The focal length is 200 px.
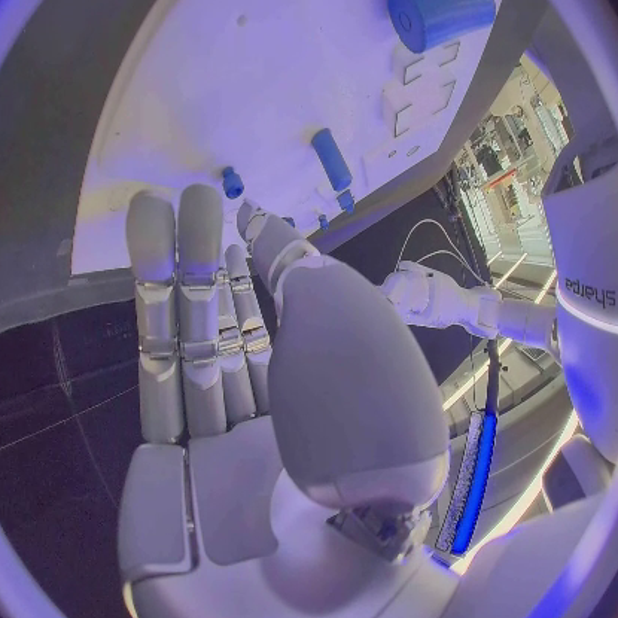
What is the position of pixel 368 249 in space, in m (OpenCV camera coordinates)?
(0.234, -0.183, 0.749)

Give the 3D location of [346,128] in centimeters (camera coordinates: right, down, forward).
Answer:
(3.6, -12.9, 15.0)

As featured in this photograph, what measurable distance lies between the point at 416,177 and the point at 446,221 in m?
0.38

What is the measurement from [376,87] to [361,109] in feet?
0.07

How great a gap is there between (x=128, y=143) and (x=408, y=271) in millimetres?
441

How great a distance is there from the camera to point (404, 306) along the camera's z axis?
0.37 metres

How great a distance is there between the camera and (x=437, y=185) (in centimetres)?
66.1

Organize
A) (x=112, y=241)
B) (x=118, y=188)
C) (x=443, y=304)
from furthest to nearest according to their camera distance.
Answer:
(x=443, y=304)
(x=112, y=241)
(x=118, y=188)

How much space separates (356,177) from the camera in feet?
0.83

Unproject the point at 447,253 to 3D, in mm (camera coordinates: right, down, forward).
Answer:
(541, -162, 667)

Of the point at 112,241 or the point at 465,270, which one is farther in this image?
the point at 465,270

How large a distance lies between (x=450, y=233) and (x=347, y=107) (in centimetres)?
75.6

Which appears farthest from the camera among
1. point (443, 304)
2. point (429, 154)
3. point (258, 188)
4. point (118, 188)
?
point (443, 304)

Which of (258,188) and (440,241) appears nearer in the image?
(258,188)

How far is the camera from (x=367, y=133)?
0.552 ft

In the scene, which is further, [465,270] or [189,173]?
[465,270]

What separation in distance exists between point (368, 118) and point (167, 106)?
0.539 feet

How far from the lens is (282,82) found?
3.34 inches

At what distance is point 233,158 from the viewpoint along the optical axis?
0.12 meters

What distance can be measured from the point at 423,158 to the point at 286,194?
0.29 metres

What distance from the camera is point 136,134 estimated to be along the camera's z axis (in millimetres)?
61

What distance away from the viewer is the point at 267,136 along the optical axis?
11.8 cm

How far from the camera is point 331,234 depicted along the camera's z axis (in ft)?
1.72
